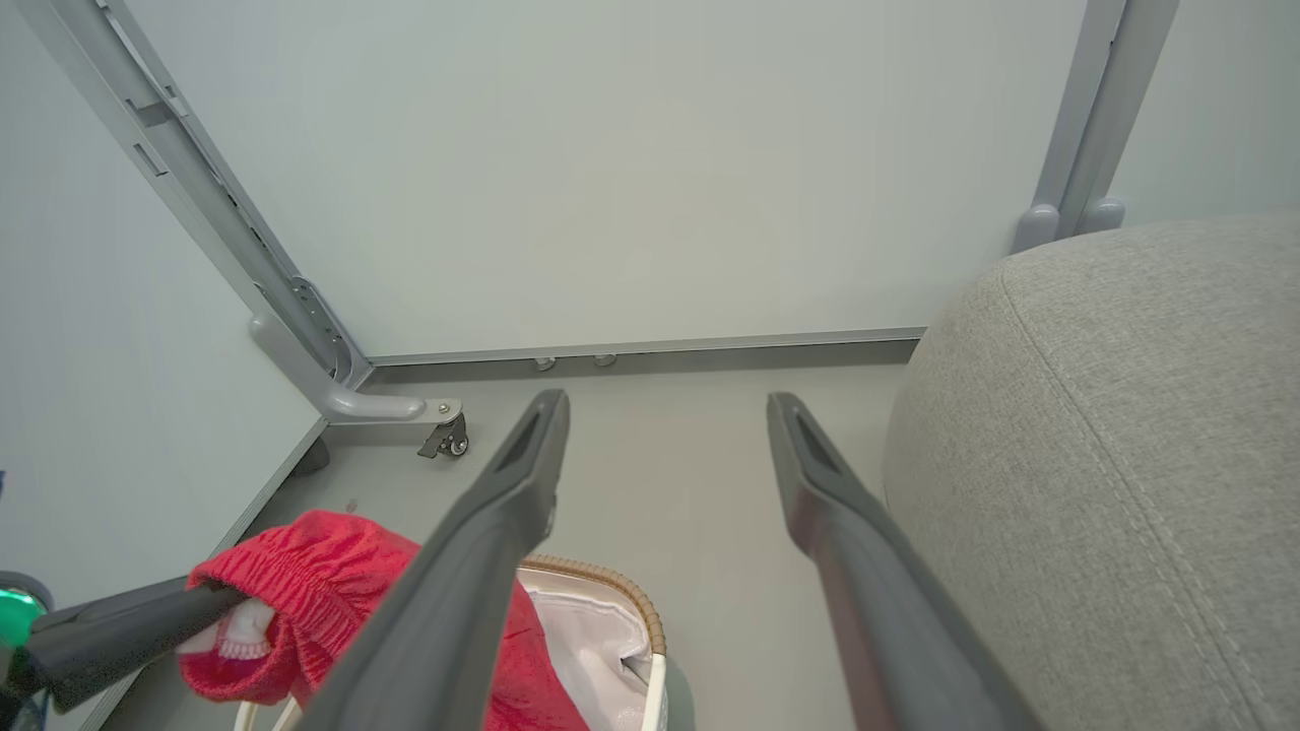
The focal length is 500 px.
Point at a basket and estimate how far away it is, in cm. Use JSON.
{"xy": [609, 584], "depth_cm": 38.4}
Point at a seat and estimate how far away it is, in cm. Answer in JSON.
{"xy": [1116, 456], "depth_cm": 19.6}
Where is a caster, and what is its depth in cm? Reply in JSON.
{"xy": [442, 437], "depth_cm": 68.2}
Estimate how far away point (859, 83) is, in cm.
46.7
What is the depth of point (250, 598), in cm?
20.3
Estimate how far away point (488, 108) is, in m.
0.53
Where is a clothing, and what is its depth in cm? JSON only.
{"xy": [304, 589], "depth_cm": 19.7}
